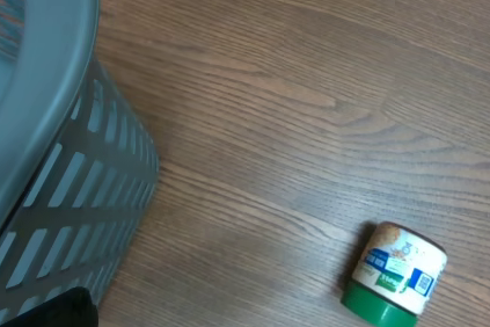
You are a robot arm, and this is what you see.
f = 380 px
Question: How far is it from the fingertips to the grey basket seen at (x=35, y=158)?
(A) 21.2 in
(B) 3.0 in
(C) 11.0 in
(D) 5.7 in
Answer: B

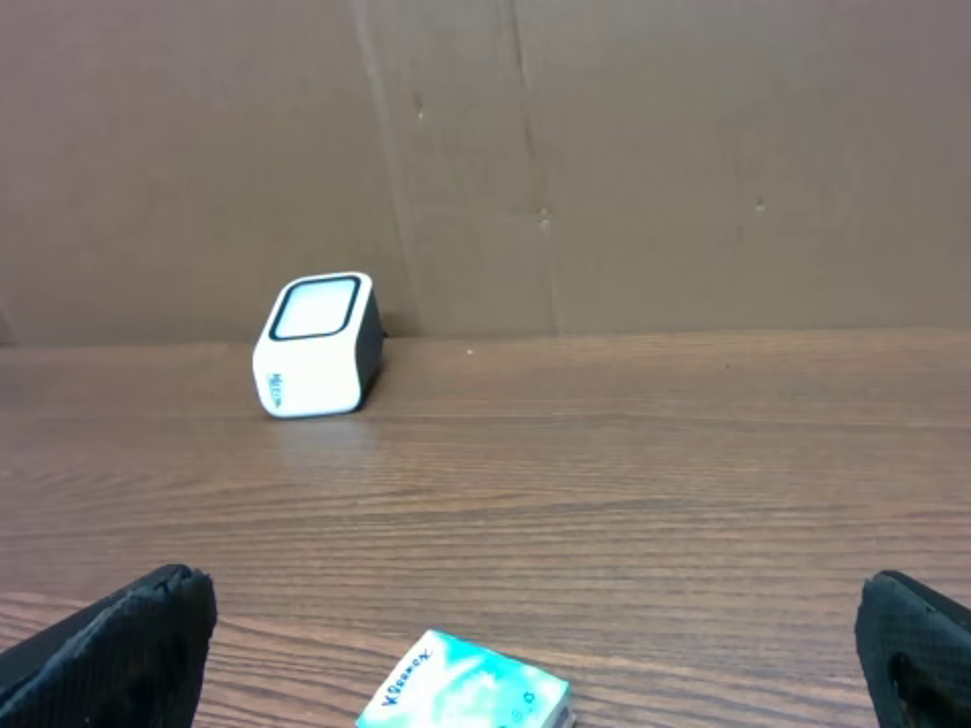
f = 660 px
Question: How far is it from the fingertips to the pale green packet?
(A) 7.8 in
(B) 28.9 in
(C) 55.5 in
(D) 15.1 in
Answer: A

